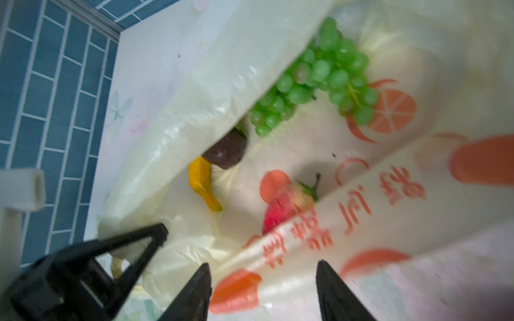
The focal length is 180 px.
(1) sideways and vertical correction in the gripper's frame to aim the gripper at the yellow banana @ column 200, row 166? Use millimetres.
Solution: 82 millimetres to the left / 26 millimetres down
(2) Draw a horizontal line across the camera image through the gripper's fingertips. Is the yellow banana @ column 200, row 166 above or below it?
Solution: Above
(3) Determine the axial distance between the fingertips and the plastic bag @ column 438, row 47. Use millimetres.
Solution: 141 millimetres
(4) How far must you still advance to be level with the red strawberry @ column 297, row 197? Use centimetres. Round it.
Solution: 8 centimetres
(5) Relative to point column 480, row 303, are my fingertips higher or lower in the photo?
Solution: Higher
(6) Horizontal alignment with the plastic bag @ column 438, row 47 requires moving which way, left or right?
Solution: Right
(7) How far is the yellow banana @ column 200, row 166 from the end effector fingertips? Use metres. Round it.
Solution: 0.18 metres
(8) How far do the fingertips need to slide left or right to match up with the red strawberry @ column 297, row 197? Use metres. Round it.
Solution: 0.03 metres to the right
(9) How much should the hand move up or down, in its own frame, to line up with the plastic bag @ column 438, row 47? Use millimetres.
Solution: 105 millimetres up
